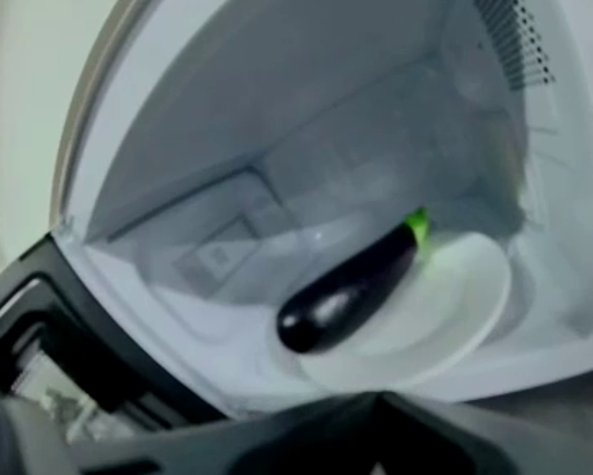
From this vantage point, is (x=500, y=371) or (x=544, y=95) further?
(x=500, y=371)

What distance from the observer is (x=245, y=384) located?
7.97 inches

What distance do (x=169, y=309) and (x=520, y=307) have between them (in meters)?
0.26

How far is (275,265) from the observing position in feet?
1.15

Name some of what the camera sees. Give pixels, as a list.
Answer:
- eggplant (340, 297)

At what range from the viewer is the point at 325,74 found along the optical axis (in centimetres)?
22.9

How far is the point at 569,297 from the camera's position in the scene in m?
0.07

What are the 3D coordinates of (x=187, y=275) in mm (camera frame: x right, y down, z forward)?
(-112, 35, 254)

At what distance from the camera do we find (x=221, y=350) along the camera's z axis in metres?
0.23

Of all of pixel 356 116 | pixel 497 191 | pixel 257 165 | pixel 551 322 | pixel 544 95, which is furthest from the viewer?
pixel 257 165

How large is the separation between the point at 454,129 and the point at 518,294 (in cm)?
21.4

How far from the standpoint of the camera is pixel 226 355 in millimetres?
226

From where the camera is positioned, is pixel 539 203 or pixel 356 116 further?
pixel 356 116

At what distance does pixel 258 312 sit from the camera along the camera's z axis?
281mm

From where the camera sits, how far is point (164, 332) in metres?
0.20

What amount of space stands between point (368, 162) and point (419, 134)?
7.2 cm

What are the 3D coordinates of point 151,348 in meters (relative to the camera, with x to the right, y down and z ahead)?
(-0.127, 0.086, 0.194)

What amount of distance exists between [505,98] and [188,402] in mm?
315
